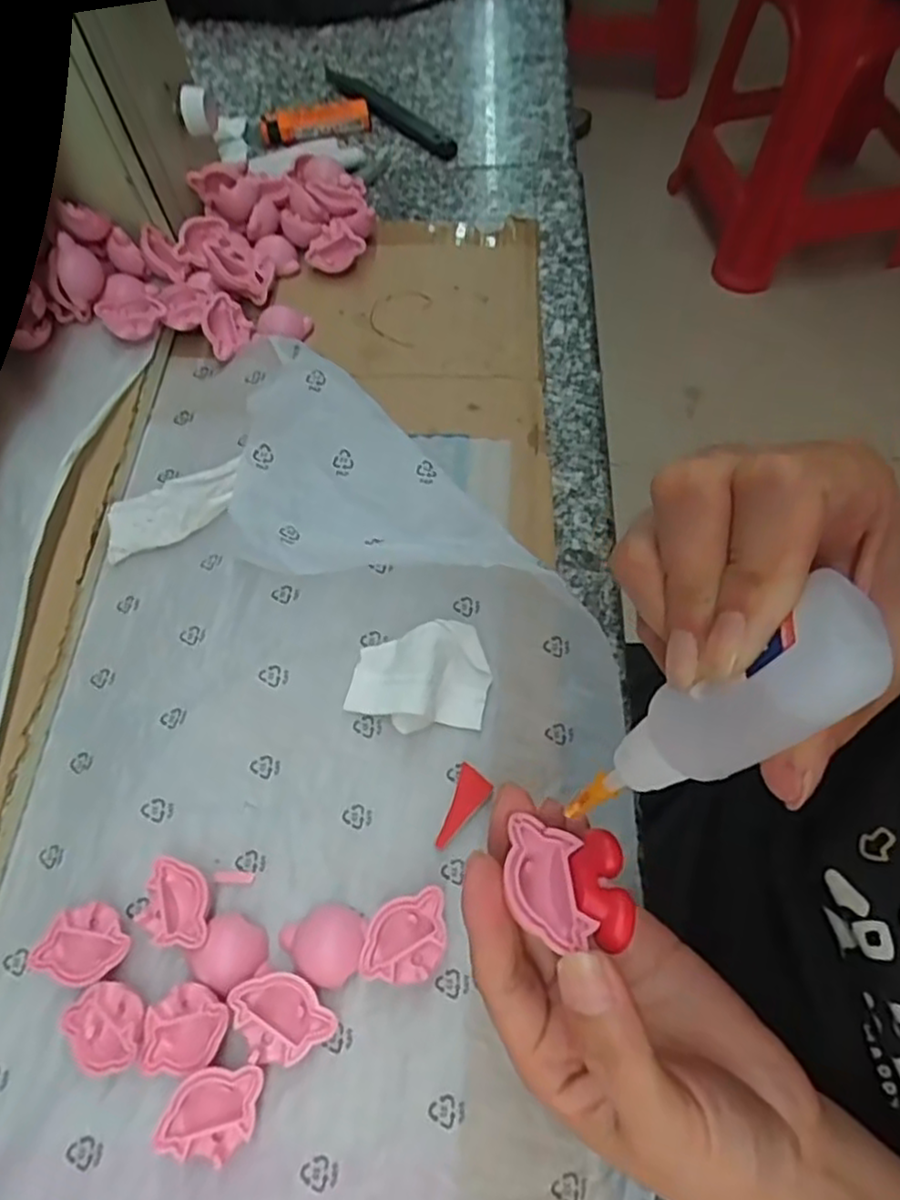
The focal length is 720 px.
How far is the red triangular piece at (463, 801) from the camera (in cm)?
29.0
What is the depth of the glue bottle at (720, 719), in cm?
16.0
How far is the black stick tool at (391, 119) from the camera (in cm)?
53.2
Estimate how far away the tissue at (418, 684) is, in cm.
30.7
